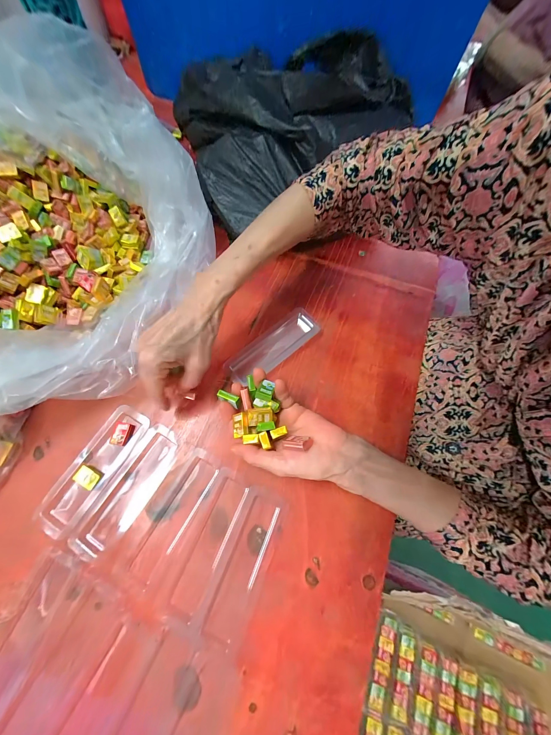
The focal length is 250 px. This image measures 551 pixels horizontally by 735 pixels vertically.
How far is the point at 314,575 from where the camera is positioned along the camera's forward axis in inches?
9.78

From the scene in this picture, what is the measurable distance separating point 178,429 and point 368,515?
0.761 ft

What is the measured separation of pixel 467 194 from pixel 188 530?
1.310ft

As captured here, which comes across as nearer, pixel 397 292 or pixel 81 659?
pixel 81 659

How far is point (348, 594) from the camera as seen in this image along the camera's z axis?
0.799 feet

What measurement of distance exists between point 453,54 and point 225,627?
2.562ft

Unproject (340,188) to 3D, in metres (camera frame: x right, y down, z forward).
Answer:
(0.067, -0.185, 0.264)

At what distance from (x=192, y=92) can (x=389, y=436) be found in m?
0.56

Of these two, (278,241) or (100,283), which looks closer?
(278,241)

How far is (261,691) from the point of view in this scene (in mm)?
216

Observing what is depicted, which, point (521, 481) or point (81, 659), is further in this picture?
point (521, 481)

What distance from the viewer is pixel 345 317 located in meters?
0.36

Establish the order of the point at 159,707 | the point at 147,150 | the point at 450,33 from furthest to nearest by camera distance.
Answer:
1. the point at 450,33
2. the point at 147,150
3. the point at 159,707

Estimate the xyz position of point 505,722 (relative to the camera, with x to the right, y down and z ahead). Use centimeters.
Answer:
(40.1, 62.0, 44.7)

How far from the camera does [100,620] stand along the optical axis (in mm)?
228

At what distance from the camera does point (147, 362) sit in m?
0.23

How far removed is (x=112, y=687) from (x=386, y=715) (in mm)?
536

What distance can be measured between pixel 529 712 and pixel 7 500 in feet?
2.94

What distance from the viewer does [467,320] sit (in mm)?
377

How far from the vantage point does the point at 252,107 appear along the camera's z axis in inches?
12.92

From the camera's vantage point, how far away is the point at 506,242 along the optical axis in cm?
22.1

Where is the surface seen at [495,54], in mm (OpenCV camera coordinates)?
(590, -839, 698)

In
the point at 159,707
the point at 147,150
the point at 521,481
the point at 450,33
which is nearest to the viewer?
the point at 159,707
